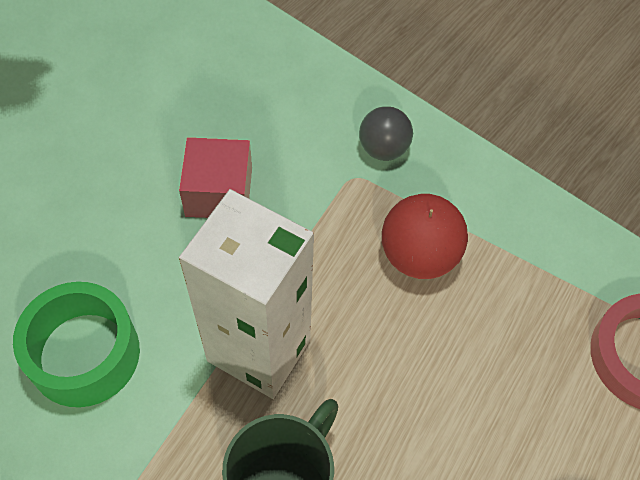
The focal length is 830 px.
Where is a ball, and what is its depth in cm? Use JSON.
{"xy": [386, 133], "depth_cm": 80.8}
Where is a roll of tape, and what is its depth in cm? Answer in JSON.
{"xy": [59, 312], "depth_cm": 74.0}
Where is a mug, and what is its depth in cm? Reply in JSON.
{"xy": [283, 448], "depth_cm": 69.2}
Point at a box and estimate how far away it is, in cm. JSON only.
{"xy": [251, 291], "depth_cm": 55.3}
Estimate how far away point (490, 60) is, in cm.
190.7
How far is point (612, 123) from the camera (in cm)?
182.9
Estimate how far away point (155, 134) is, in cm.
86.1
